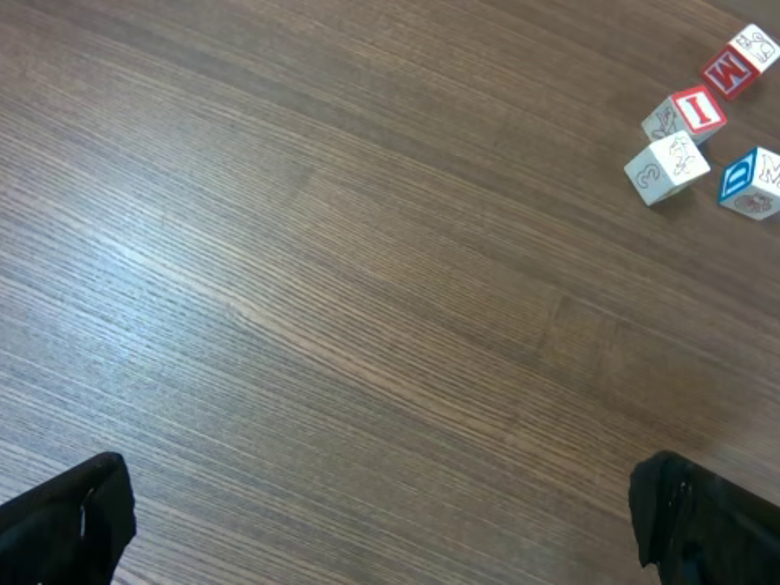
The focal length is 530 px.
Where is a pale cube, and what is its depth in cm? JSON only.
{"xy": [667, 168], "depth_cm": 31.5}
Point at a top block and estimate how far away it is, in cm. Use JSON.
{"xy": [753, 51], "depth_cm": 35.4}
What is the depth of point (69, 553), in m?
0.079
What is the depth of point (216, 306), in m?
0.279
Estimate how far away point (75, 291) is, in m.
0.270
